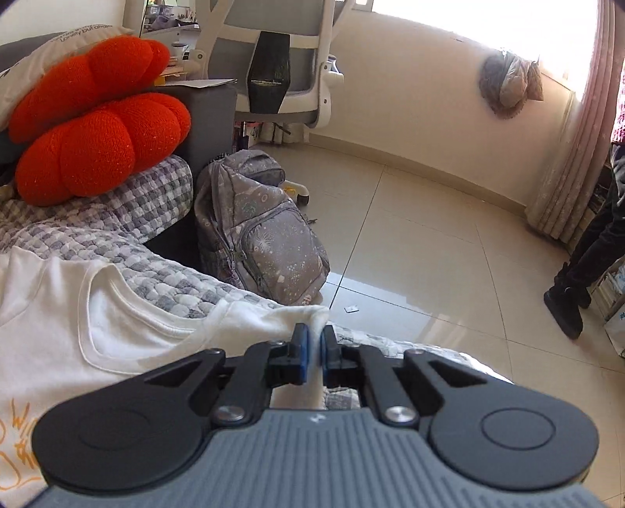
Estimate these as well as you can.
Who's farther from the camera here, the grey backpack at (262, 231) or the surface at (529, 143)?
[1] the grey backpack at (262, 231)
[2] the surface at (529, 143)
2
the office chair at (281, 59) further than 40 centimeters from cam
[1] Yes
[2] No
1
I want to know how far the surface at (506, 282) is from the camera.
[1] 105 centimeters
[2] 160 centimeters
1
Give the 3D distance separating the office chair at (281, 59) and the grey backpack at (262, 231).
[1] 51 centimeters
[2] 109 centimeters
1
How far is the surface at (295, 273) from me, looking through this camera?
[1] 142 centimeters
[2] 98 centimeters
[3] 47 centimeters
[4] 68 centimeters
4
